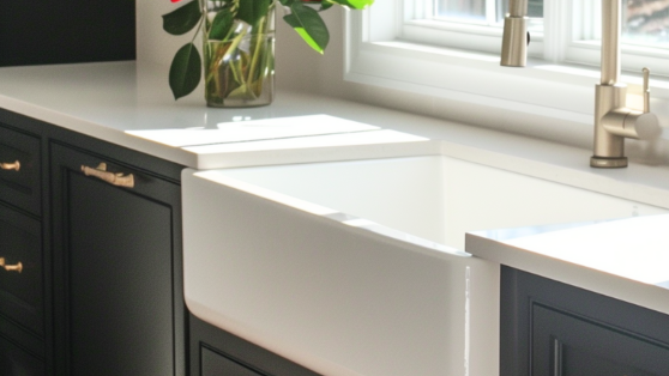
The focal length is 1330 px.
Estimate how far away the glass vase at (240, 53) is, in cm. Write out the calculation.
Edge pixels: (215, 1), (215, 106)
Physical size ≈ 22.9 cm
Size in the image = 106 − 1 = 105 px
Distance = focal length × physical size / size in the image = 1330 × 22.9 / 105 = 290.1 cm
